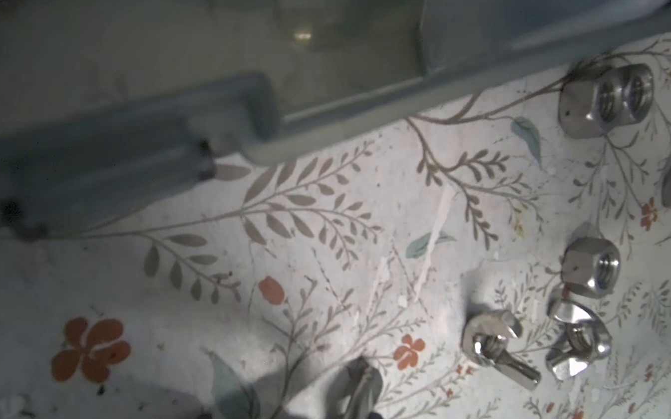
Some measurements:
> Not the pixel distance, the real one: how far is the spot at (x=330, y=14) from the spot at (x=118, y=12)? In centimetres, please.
5.5 centimeters
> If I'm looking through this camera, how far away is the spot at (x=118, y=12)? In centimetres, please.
7.2 centimeters
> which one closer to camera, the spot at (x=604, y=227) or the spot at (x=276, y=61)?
the spot at (x=276, y=61)
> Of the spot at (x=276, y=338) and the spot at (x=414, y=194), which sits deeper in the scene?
the spot at (x=414, y=194)
